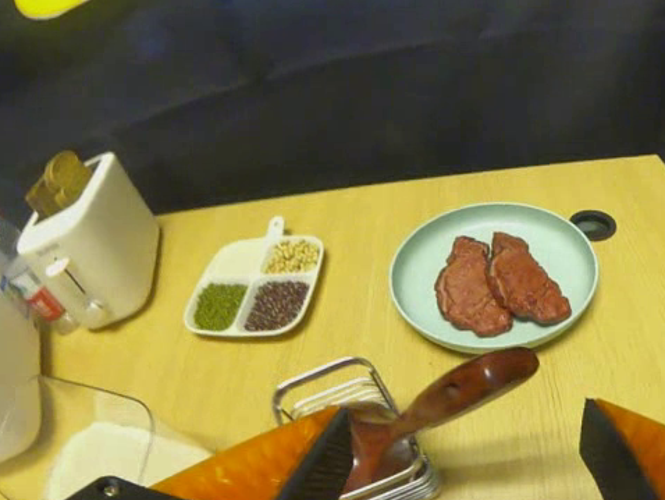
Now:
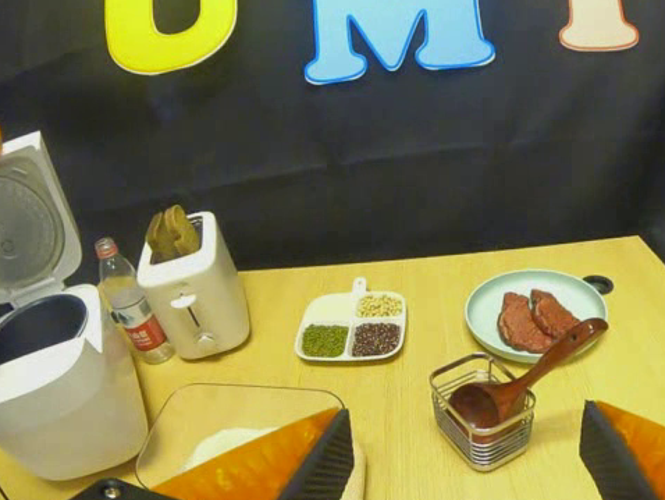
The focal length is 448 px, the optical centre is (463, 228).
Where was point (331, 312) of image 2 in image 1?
[235, 267]
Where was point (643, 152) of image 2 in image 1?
[662, 49]
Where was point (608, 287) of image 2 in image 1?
[607, 228]
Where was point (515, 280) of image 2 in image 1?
[473, 219]
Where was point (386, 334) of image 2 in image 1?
[289, 298]
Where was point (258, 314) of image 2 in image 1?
[165, 270]
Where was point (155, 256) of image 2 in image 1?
[39, 216]
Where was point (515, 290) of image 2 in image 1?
[471, 234]
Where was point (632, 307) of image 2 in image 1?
[635, 256]
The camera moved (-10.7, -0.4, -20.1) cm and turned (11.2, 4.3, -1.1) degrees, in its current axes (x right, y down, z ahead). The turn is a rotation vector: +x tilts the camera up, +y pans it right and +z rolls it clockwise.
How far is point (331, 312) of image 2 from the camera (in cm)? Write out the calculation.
Match in image 1: (235, 267)
Lens distortion: too large to triangulate
Depth by eye ~ 63.9 cm
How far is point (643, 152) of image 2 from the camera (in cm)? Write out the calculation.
Match in image 1: (662, 49)
Lens distortion: too large to triangulate
Depth by eye ~ 83.2 cm
